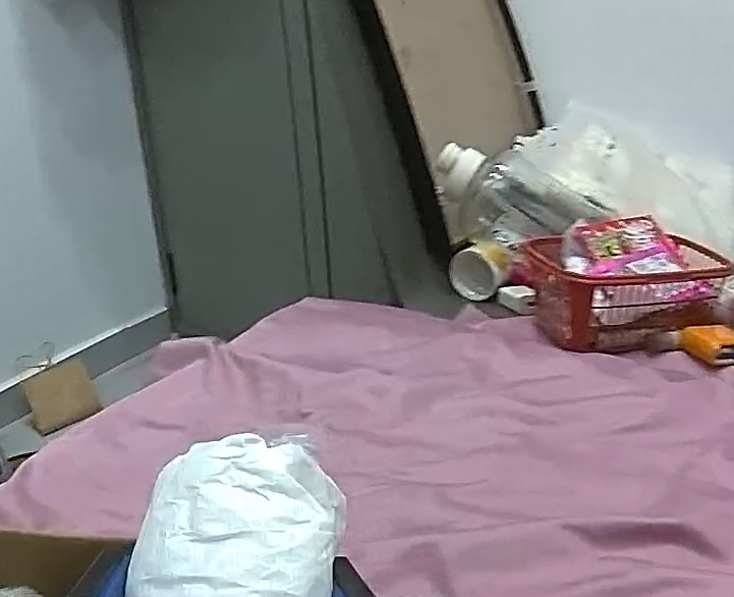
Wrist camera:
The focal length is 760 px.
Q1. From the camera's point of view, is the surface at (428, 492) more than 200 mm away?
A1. Yes

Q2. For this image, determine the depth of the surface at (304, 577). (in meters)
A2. Its depth is about 0.115 m.

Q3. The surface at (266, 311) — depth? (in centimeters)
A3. Depth: 161.1 cm.

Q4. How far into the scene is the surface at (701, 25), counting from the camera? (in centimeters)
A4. It's about 91.8 cm away.

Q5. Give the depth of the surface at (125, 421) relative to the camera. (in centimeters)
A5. Roughly 57.9 cm.

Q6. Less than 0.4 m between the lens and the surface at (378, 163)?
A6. No

